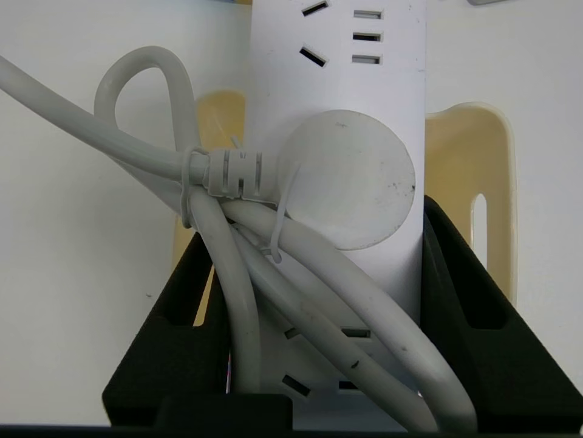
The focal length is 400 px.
hey which is further back, the spot at (364, 177) or the spot at (63, 139) The spot at (63, 139).
Estimate the camera's range to the spot at (13, 241). (in centimeters) 27.0cm.
What's the z-distance of the spot at (579, 117) from the camera? (in centimeters) 27.7cm.
Compare the depth of the spot at (200, 202) and the spot at (149, 98). Which is farther? The spot at (149, 98).
